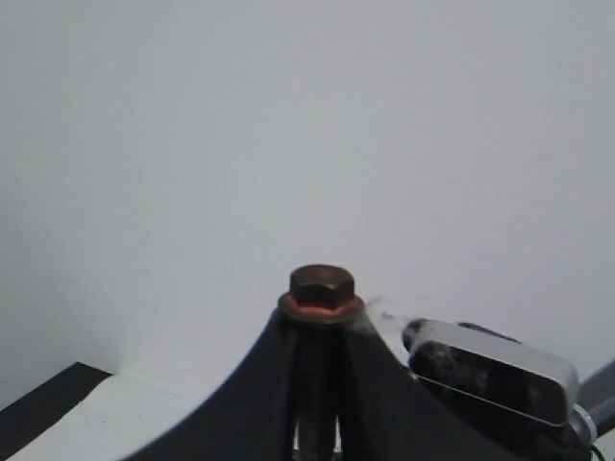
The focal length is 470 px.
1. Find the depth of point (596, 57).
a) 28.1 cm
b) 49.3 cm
b
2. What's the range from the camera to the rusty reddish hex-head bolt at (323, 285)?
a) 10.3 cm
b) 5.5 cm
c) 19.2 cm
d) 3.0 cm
a
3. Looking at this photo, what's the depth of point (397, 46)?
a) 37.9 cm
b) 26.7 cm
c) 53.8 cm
c
